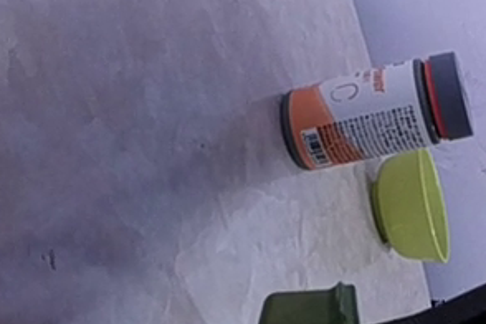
would the pill bottle be more than 7 centimetres across
a) Yes
b) No
b

Longest side of the pill bottle — how long?
a) 95.4 centimetres
b) 46.2 centimetres
c) 22.3 centimetres
d) 10.8 centimetres
d

Camera-to-pill bottle range?
a) 48.7 centimetres
b) 31.6 centimetres
c) 20.6 centimetres
b

